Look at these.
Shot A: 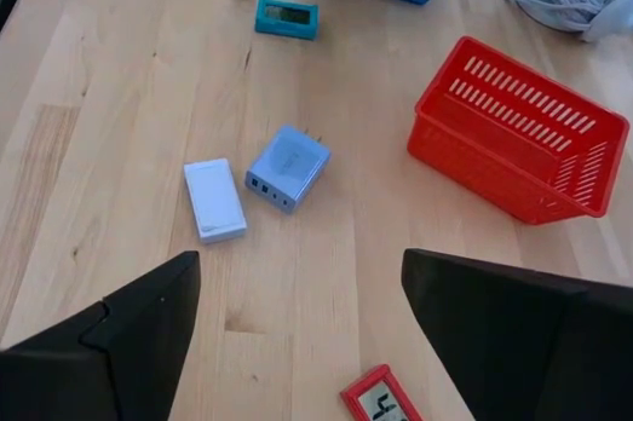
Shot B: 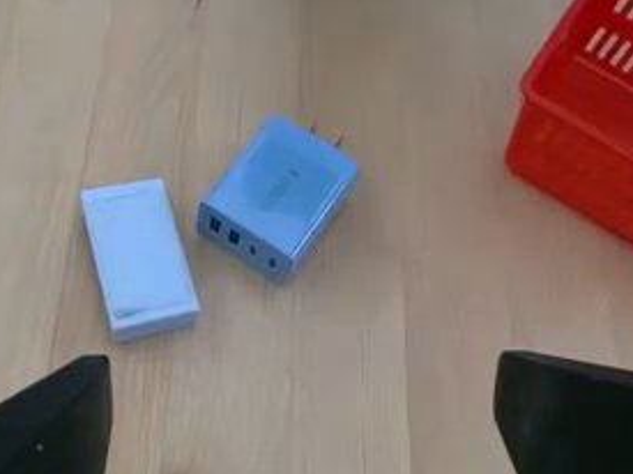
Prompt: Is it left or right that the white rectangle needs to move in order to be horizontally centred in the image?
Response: right

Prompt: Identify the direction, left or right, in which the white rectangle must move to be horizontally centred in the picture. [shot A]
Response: right

